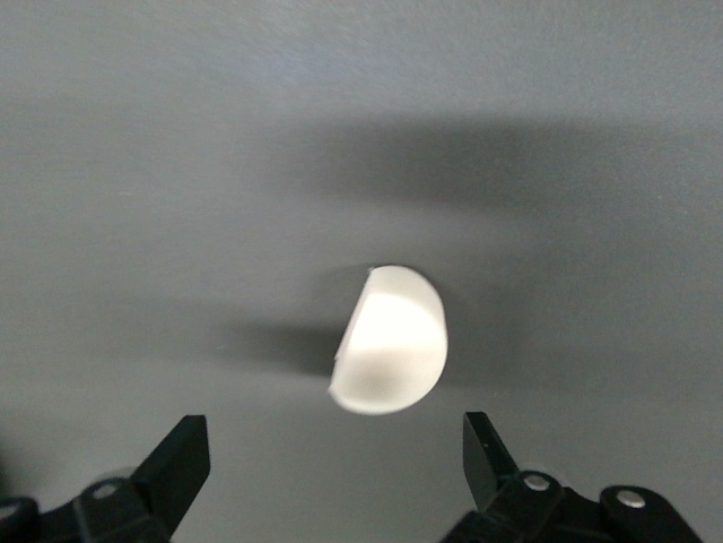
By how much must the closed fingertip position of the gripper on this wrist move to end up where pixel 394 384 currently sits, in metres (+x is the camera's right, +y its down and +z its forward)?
(0.023, -0.017, 0.021)

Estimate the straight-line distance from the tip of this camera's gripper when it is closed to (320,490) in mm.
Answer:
127

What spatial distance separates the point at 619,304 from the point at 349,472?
17.4 cm

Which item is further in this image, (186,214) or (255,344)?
(255,344)

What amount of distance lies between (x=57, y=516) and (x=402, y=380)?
12.1 cm

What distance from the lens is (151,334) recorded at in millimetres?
227

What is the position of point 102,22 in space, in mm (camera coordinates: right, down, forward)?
(-101, -97, 166)

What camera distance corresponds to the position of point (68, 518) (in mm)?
103

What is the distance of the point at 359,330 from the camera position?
0.181 meters

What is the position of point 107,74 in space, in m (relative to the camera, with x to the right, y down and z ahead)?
(-0.103, -0.081, 0.174)

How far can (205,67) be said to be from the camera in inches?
6.72

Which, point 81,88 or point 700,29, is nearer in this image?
point 700,29

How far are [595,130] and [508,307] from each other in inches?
3.29

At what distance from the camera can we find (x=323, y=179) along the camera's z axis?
0.187 metres

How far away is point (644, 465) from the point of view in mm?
242

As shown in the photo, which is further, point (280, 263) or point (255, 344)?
point (255, 344)

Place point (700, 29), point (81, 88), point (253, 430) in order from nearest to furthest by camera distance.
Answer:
point (700, 29)
point (81, 88)
point (253, 430)

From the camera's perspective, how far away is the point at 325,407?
241mm

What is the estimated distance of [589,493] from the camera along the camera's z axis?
254mm

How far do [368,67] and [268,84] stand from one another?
1.58 inches

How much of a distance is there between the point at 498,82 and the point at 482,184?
40 mm

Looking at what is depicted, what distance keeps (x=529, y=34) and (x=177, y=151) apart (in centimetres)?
14.6

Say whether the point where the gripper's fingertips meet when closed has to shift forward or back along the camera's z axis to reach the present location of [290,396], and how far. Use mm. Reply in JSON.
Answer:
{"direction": "forward", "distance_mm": 74}

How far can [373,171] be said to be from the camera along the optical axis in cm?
18.4

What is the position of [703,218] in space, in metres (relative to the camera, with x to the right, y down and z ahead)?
(0.142, -0.024, 0.182)

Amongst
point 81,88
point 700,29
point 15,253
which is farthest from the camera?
point 15,253

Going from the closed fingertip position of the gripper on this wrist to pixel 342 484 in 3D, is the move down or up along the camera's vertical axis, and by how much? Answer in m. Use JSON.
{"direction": "down", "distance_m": 0.065}
